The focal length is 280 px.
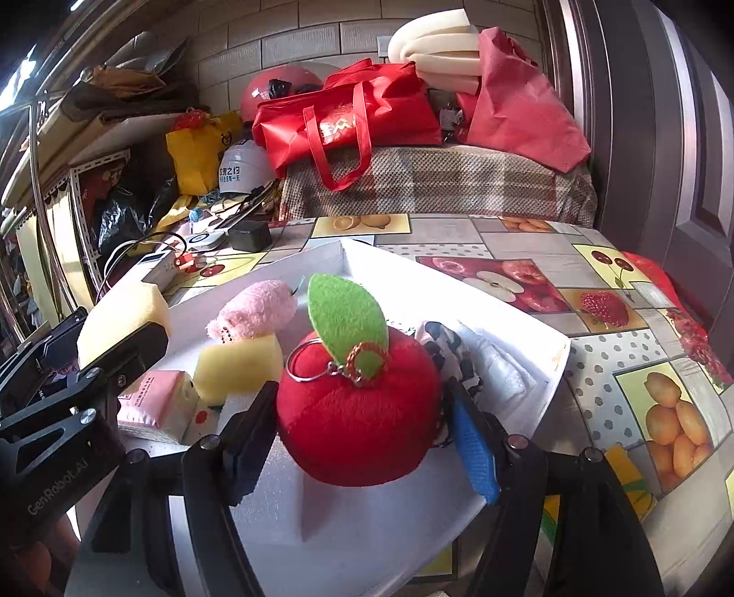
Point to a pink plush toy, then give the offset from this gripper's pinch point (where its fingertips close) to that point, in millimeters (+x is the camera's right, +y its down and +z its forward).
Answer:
(257, 310), offset (-75, -37, 59)

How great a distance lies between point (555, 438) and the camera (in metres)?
0.14

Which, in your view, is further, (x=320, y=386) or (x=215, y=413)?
(x=215, y=413)

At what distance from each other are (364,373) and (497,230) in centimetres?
40.9

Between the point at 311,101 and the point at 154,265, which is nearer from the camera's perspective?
the point at 154,265

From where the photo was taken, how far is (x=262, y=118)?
0.51 metres

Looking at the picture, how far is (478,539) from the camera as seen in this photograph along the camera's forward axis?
0.10m

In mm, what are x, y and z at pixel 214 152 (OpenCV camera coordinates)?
(-432, -457, 640)

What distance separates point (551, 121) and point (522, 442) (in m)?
0.62

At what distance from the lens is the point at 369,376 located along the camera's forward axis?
0.302ft

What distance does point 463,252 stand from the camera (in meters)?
0.36

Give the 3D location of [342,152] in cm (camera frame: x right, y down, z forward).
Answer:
(-4.3, -32.6, 51.8)

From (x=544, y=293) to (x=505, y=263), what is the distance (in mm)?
79

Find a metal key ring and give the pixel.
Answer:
(305, 363)

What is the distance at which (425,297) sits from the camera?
0.24 meters

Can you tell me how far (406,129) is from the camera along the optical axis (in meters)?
0.49

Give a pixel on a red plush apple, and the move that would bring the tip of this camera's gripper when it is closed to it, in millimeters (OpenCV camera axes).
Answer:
[358,427], offset (-3, 1, -43)

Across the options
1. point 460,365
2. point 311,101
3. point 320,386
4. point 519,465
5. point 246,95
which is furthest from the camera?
point 246,95

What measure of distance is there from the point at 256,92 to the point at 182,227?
44.4cm

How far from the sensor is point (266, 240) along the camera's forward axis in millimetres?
415

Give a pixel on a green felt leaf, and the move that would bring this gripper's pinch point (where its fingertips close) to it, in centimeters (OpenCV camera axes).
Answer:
(349, 317), offset (-0.6, -3.4, -2.9)
